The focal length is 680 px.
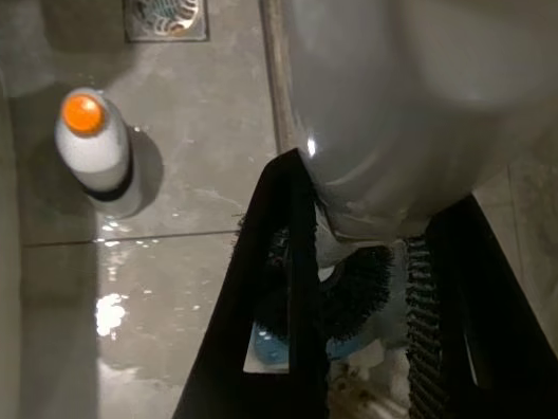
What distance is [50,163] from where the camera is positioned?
0.791 metres

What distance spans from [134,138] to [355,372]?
37.0 cm

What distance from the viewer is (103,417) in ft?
2.503

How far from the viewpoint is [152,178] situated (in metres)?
0.808

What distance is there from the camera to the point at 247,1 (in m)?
0.864

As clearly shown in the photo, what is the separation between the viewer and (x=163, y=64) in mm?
831

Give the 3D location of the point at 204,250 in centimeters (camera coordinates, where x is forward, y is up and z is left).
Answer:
(80.7, -4.8, 8.7)

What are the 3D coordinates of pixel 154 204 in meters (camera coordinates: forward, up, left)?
(0.804, 0.006, 0.145)

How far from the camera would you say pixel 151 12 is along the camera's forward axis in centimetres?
83.8

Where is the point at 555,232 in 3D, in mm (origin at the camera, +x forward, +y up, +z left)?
(854, -29, -348)

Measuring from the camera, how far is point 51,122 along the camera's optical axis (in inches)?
31.45

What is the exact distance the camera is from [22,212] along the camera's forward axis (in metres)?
0.781

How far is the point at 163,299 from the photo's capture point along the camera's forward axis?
79.1 cm

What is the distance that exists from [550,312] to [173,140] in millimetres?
509
